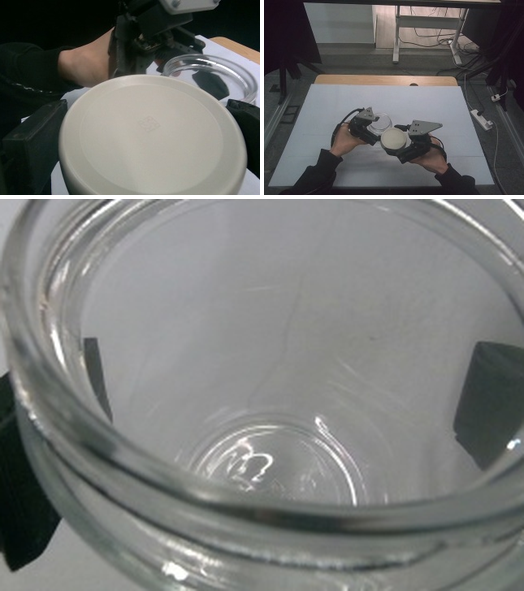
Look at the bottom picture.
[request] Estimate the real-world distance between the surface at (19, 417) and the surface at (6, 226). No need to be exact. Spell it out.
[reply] Two hundred fifty-two millimetres
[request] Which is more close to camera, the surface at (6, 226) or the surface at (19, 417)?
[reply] The surface at (19, 417)
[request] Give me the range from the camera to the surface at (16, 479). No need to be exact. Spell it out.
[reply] Seventy-two millimetres
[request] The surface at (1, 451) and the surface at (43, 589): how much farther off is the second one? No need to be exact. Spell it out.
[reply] Ninety-one millimetres
